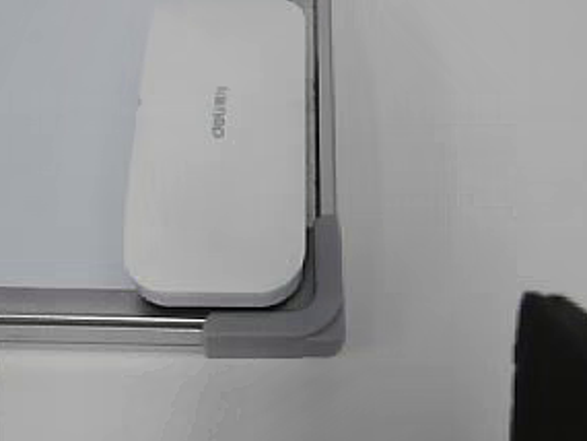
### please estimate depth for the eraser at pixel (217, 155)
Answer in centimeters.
Approximately 37.6 centimeters.

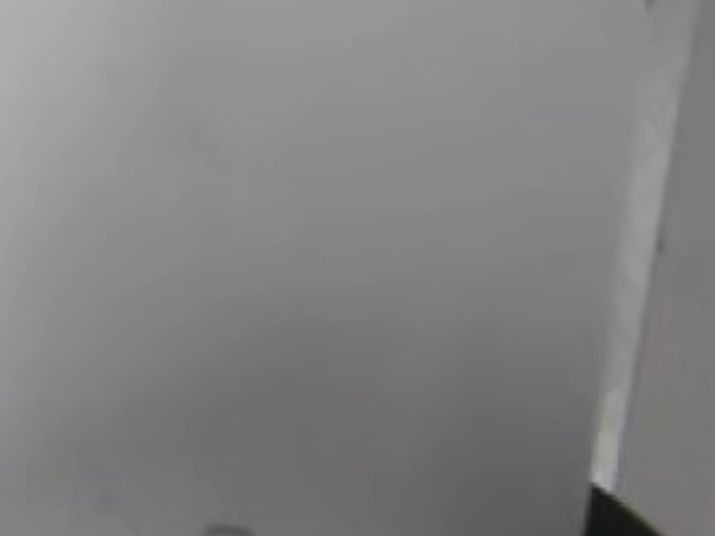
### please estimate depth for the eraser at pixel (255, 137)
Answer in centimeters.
Approximately 9.7 centimeters.

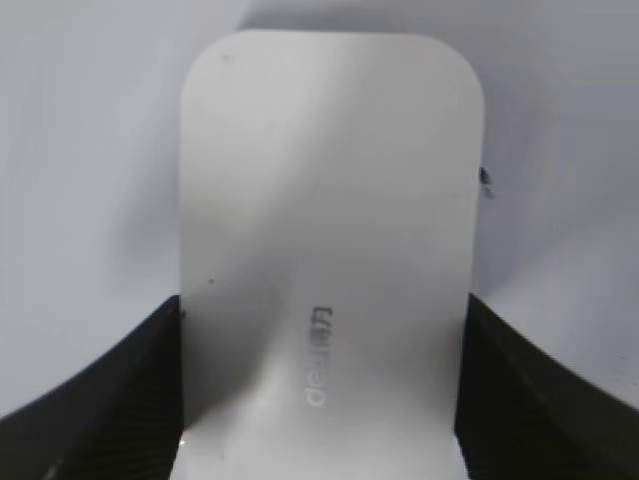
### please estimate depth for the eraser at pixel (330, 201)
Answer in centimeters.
Approximately 9.8 centimeters.

